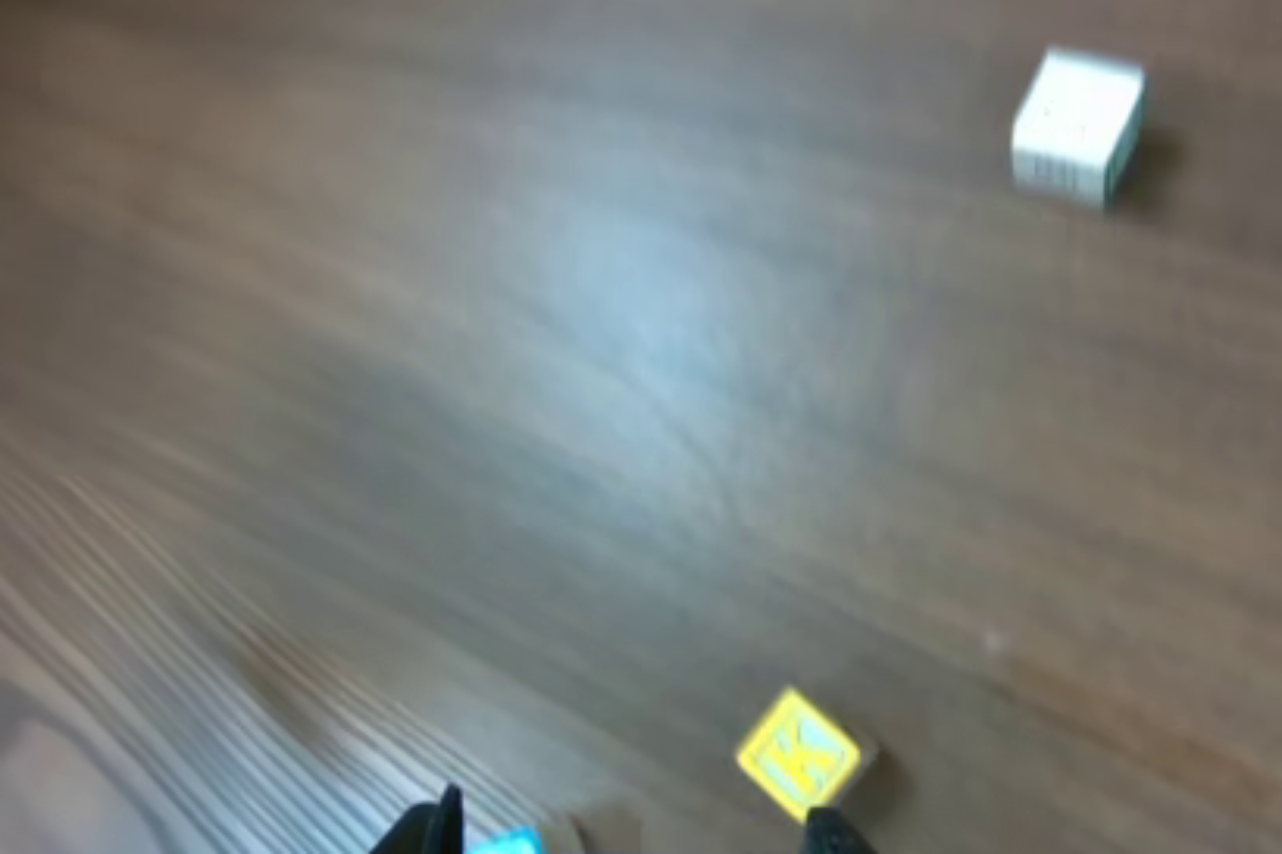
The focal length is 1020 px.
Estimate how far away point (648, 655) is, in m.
0.38
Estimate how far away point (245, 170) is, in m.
0.51
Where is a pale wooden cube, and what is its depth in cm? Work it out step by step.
Location: (1074, 132)
Edge pixels: (1020, 111), (1136, 140)
Span in the image = sqrt((1136 - 1020)**2 + (140 - 111)**2) = 120 px
True span ~ 3.6 cm
Distance = focal length * true span / span in the image = 1020 * 3.6 / 120 = 30.6 cm
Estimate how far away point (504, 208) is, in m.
0.44
